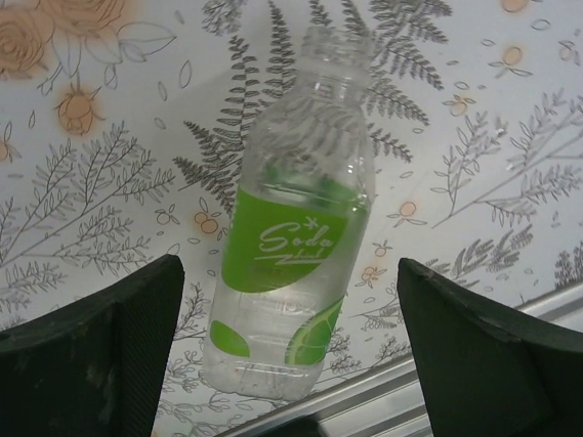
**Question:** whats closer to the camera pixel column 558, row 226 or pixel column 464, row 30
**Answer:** Pixel column 464, row 30.

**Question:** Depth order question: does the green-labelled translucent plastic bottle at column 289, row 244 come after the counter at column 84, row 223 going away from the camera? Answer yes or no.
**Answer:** No.

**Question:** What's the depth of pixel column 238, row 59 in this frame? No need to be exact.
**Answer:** 19 centimeters.

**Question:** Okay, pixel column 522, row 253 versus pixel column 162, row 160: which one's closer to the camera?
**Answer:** Pixel column 162, row 160.

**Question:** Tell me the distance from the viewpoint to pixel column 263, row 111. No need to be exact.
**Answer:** 19 centimeters.

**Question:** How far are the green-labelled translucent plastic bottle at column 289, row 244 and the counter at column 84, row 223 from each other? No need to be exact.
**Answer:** 12 centimeters.

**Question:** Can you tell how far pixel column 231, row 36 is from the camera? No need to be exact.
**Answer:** 18 centimeters.

